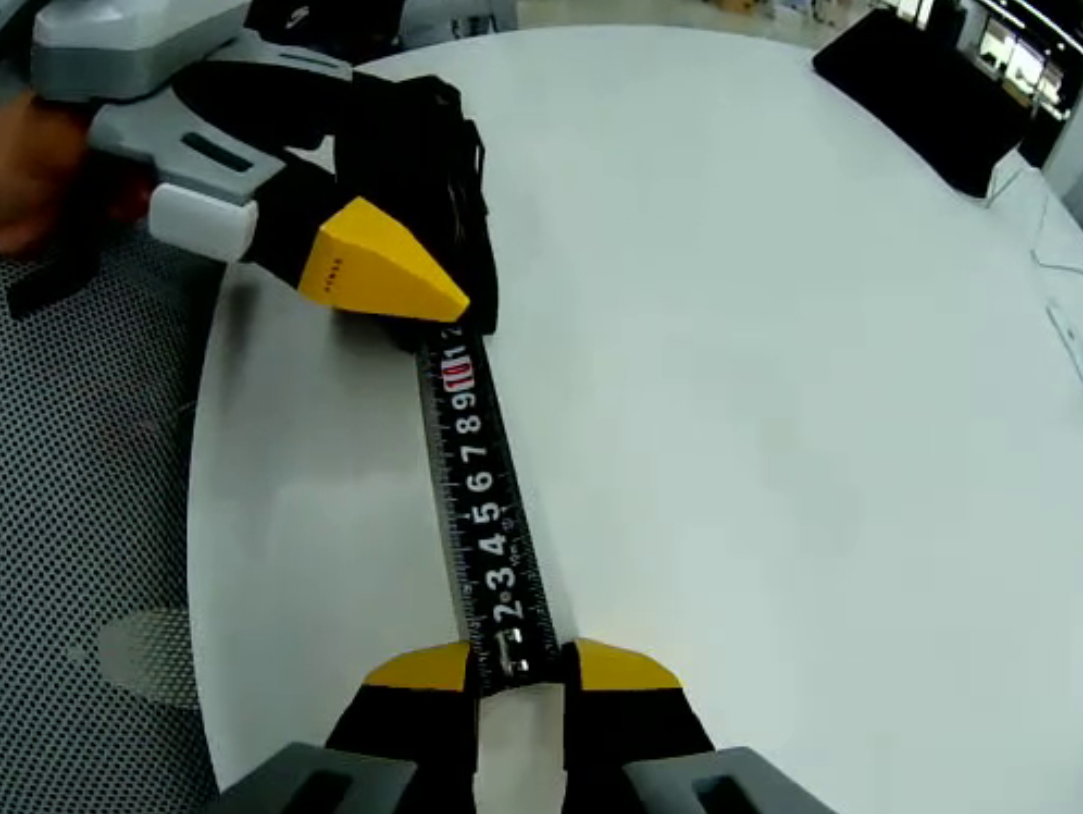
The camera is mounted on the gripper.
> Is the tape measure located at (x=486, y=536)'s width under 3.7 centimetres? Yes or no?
yes
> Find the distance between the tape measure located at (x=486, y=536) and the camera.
~0.119 metres
